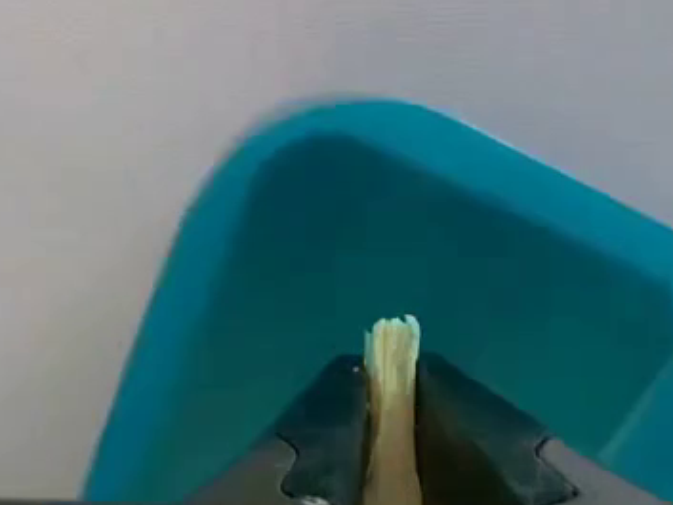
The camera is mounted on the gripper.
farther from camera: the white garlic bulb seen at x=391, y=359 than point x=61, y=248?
nope
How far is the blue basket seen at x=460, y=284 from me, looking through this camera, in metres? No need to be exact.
0.14m, roughly.
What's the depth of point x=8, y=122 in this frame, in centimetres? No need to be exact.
12cm, roughly.
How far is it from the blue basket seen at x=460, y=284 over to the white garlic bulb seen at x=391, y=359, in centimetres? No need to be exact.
Close to 5cm.
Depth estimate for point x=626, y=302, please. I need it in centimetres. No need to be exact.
Point x=626, y=302 sits about 15cm away.
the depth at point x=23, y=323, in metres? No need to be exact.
0.14m.
